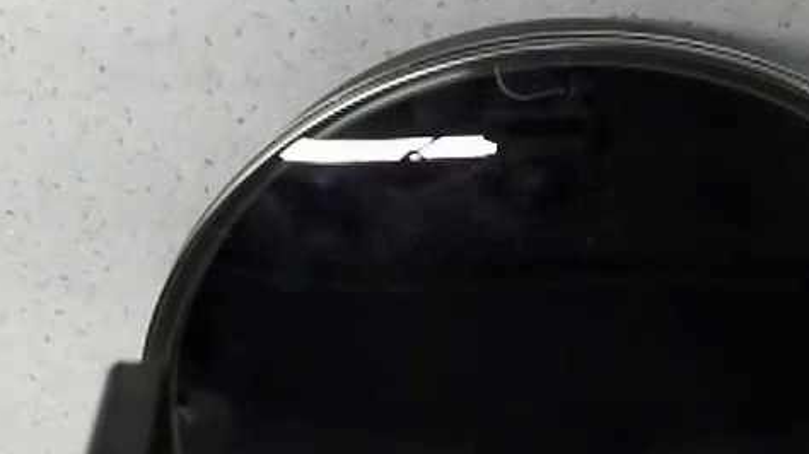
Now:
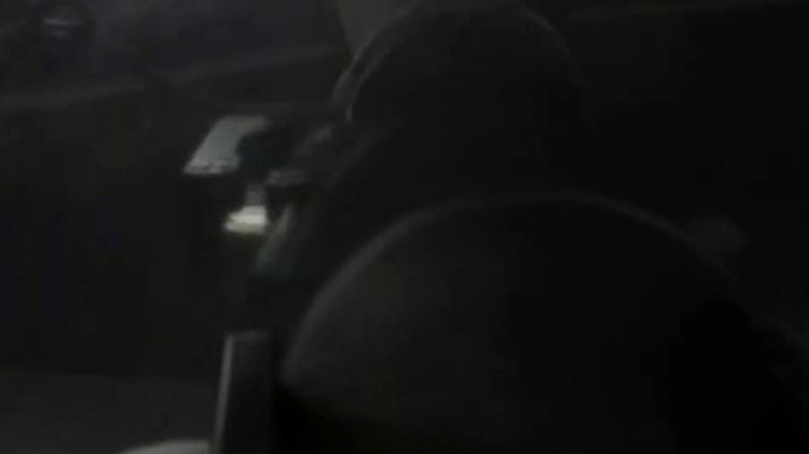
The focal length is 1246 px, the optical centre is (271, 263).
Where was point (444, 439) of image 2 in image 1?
out of view
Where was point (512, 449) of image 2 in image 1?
out of view
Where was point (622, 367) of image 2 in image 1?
out of view
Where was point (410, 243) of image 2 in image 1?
out of view
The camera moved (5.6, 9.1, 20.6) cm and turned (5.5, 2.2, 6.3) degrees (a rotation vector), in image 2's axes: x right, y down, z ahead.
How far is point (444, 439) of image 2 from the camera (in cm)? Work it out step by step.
Match in image 1: out of view, so can't triangulate
Depth by eye ≈ 14.8 cm
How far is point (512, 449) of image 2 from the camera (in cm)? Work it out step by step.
Match in image 1: out of view, so can't triangulate
Depth by eye ≈ 14.8 cm
